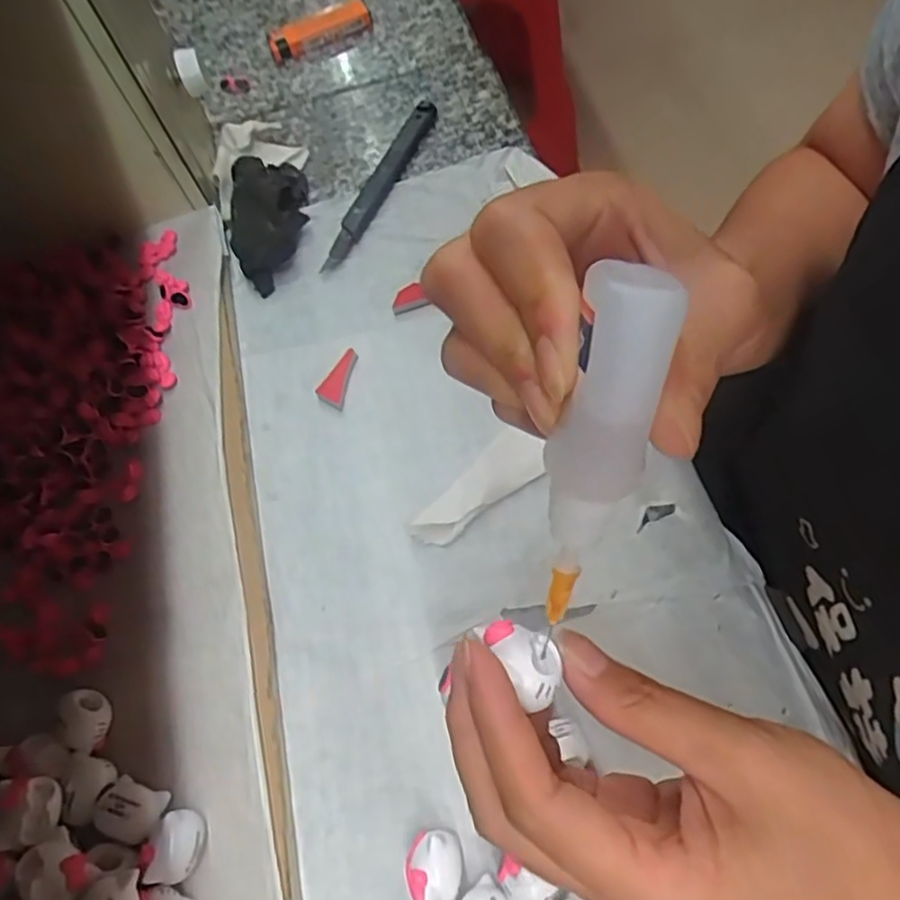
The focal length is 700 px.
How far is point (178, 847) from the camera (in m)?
0.264
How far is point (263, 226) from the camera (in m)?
0.409
